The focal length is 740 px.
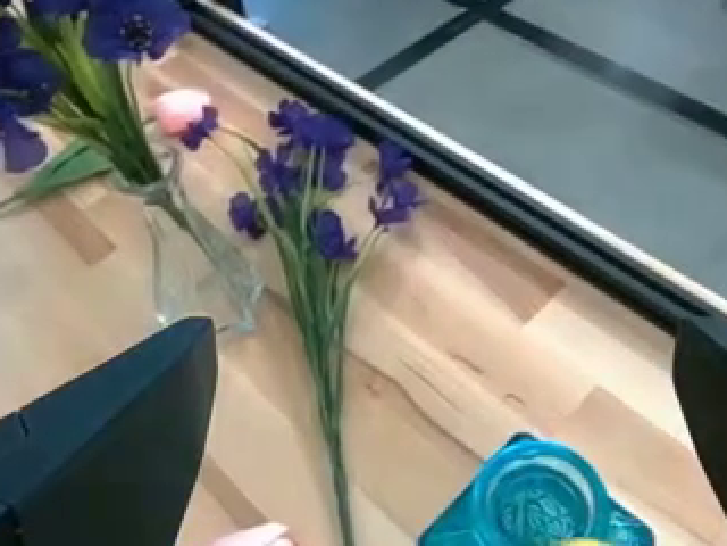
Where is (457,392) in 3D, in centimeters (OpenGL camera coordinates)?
(5.3, -6.6, -41.4)

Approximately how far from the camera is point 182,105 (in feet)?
1.932

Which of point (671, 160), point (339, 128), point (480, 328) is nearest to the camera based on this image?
point (480, 328)

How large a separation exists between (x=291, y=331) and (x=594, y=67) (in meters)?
1.568

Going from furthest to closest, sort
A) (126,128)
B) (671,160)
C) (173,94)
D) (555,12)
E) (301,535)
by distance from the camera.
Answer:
(555,12) → (671,160) → (173,94) → (301,535) → (126,128)

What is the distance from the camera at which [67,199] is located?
551mm

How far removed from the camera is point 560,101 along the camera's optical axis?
173.1 centimetres

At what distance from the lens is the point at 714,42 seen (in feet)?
5.858

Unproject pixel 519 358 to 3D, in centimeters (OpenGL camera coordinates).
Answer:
(8.9, -4.8, -42.0)

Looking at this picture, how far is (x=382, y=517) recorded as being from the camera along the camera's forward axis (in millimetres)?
378

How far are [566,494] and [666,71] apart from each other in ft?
5.670

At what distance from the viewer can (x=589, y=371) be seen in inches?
16.11

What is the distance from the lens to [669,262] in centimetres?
142.0

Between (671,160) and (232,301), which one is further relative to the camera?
(671,160)

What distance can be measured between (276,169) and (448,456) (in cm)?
21.3

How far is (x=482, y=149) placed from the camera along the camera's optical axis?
5.480ft

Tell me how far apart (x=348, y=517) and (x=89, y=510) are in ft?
1.054

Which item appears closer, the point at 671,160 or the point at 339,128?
the point at 339,128

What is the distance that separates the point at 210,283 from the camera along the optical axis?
46.8 cm

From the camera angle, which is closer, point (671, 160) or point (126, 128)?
point (126, 128)

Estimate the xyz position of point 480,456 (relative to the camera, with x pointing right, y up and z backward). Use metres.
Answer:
(0.062, -0.095, -0.390)

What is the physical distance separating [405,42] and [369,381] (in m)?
1.665

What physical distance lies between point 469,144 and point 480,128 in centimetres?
5.9
